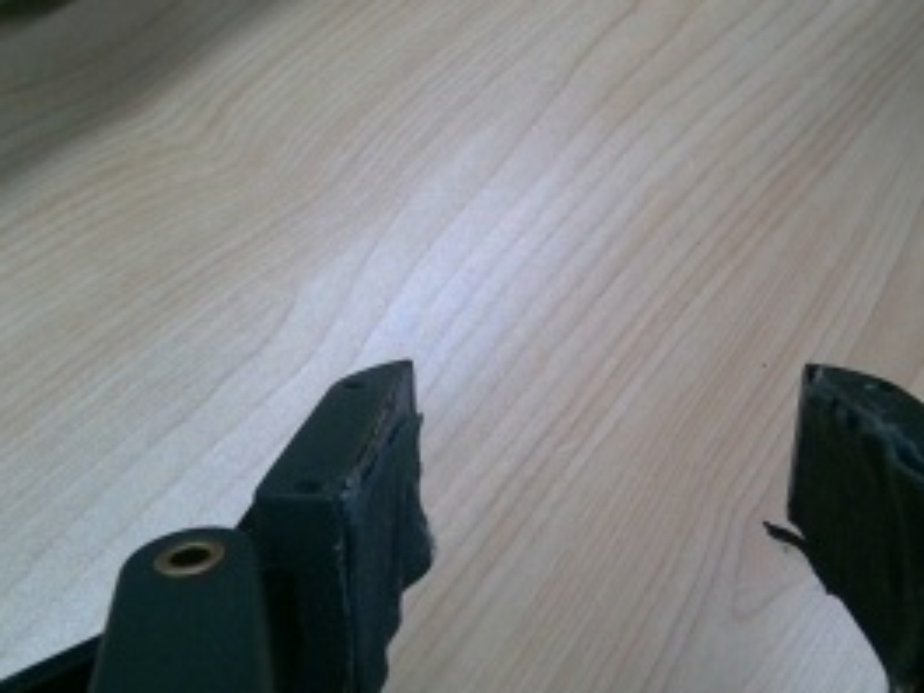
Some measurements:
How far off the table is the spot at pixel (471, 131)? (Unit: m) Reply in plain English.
The spot at pixel (471, 131) is 0.000 meters above the table.
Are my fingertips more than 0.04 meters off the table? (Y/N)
Y
